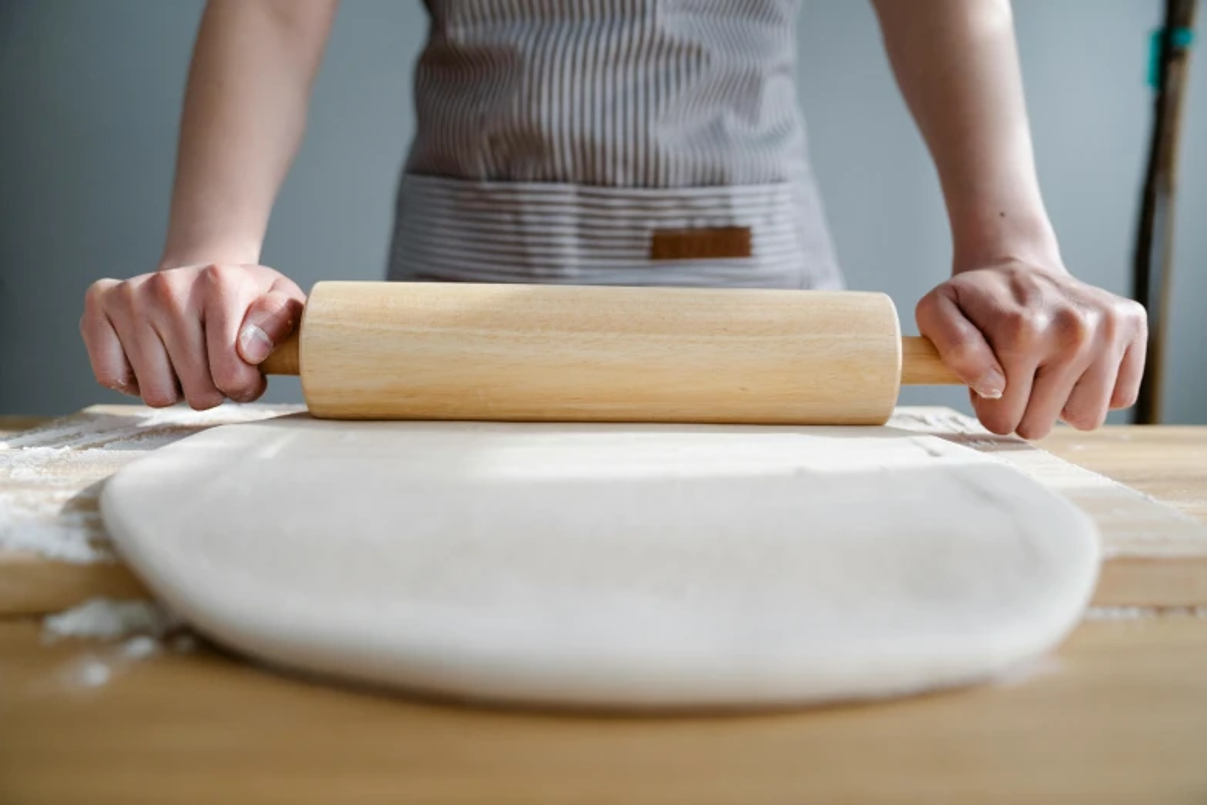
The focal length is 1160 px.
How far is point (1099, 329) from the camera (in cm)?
52.3
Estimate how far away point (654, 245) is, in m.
0.685
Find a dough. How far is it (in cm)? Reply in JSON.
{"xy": [611, 555], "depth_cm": 35.6}
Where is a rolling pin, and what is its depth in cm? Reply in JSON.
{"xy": [600, 357], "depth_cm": 52.4}
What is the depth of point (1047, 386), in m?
0.534
